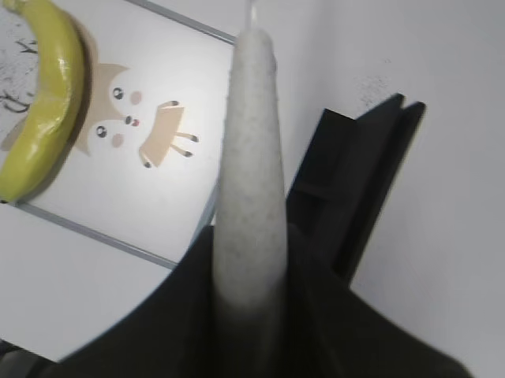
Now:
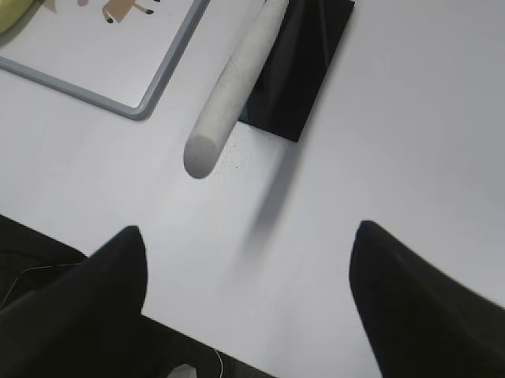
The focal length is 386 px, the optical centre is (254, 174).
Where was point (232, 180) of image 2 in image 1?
hidden
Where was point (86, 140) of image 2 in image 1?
[134, 290]
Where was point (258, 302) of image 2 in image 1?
out of view
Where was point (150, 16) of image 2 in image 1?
[189, 159]
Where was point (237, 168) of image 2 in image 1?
hidden
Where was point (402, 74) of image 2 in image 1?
[444, 223]
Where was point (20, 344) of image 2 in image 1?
on the gripper
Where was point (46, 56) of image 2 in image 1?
[85, 204]
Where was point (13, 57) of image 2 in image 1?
[51, 204]
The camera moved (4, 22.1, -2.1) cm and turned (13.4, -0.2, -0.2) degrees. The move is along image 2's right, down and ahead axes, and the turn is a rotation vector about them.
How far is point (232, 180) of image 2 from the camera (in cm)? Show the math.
In image 1: hidden, so can't triangulate
Depth ≈ 34.1 cm
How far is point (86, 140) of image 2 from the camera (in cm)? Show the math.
In image 1: (134, 290)
Lens distortion: small
Corrected for the turn = (134, 290) rotated by (-13.4, 0.2, 0.2) degrees = (122, 397)
Disparity in y = 397 - 140 = 257 px
Pixels from centre = 397 - 174 = 223 px
Depth = (focal length · move down - pixels from centre · move ahead) / disparity = (386 · 22.1 - 223 · (-2.1)) / 257 = (8530.6 - (-468.3)) / 257 = 8998.9 / 257 = 35.0 cm
